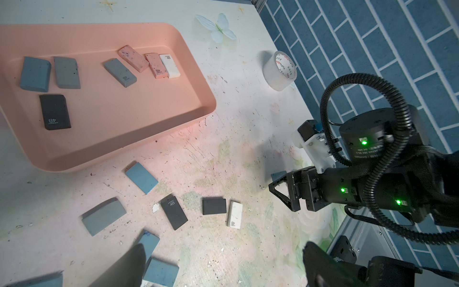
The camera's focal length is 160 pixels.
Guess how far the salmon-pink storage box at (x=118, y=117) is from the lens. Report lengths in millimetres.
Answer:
263 millimetres
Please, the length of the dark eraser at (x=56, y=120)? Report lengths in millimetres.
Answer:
49 millimetres
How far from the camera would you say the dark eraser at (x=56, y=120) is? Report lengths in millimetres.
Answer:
220 millimetres
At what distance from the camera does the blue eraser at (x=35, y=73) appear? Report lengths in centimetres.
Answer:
22.3 centimetres
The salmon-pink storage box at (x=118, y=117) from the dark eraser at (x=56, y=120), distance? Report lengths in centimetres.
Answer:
7.3 centimetres
